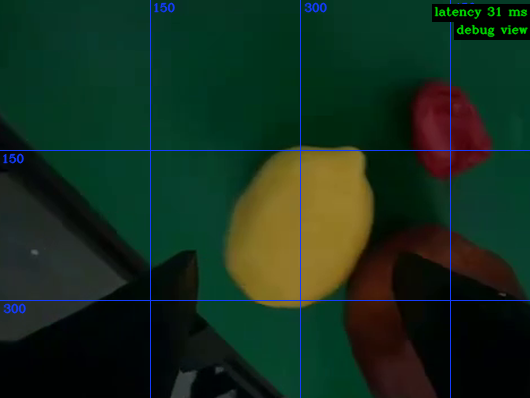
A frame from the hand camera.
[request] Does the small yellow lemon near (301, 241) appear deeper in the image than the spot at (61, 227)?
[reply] No
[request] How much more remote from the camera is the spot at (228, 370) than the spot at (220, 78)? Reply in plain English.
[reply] It's 8.1 cm farther away.
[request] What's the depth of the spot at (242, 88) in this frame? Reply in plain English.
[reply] About 14.8 cm from the camera.
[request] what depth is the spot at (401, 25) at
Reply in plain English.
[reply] About 13.5 cm from the camera.
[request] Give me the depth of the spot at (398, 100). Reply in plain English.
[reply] It's about 14.7 cm away.
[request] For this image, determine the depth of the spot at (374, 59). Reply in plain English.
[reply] Roughly 14.1 cm.
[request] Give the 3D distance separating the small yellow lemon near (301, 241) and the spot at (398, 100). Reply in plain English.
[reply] The distance is about 7.1 cm.
